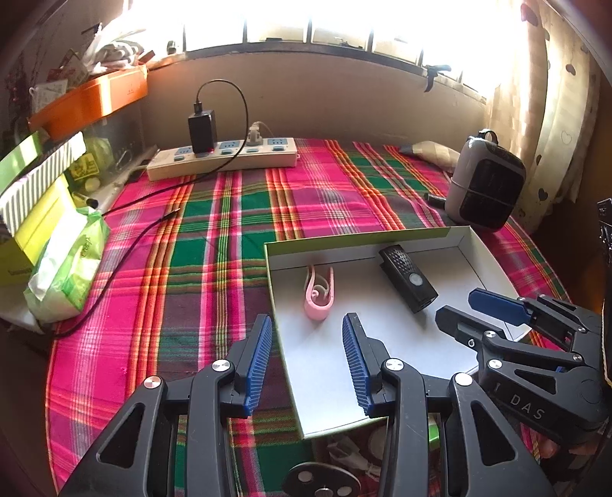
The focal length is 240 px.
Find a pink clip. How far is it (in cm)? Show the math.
Position in the image: (319, 296)
Edges: (305, 292), (333, 293)
Span in the image = sqrt((333 - 305)^2 + (293 - 292)^2) = 28 px
True span ≈ 2.2 cm
Depth = focal length * true span / span in the image = 240 * 2.2 / 28 = 18.9 cm
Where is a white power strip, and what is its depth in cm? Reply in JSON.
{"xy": [277, 152], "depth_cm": 33.2}
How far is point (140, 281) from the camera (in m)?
0.190
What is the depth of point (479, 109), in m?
0.438
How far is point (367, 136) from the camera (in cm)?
51.2
